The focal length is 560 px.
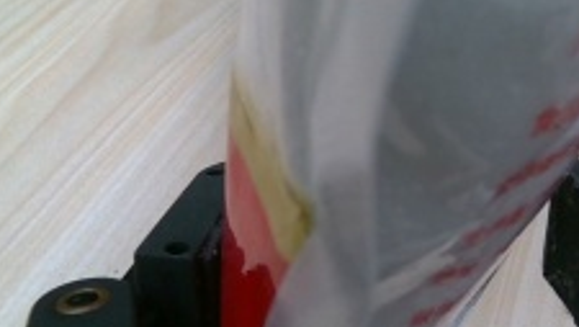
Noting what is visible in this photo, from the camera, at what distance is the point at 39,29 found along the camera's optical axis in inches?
11.40

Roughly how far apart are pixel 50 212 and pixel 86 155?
0.096 ft

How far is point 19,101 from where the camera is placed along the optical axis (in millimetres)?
258

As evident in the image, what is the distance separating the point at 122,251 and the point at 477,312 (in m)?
0.13

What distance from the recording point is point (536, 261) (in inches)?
8.58

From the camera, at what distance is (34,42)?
283mm

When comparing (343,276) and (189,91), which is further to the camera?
(189,91)

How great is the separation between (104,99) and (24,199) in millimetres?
59

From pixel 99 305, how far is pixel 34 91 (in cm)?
21.1

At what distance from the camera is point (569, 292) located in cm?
9.5

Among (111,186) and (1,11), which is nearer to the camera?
(111,186)

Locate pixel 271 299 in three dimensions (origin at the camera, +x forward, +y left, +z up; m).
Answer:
(0.074, 0.002, -0.018)

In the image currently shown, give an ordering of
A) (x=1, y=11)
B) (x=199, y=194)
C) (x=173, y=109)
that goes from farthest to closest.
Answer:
(x=1, y=11) > (x=173, y=109) > (x=199, y=194)

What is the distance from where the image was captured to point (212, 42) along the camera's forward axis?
294 millimetres

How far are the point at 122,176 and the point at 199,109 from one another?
48 mm

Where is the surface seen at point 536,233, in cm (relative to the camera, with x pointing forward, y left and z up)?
(22.8, -10.7, -3.0)

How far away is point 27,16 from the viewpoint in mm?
294

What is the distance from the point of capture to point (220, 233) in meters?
0.09

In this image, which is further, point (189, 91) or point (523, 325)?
point (189, 91)

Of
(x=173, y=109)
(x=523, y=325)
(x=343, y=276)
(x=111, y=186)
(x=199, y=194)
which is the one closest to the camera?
(x=343, y=276)

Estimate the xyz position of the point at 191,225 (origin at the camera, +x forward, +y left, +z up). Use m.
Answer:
(0.088, 0.015, -0.010)

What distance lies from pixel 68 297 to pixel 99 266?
137 mm

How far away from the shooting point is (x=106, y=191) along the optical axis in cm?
22.9
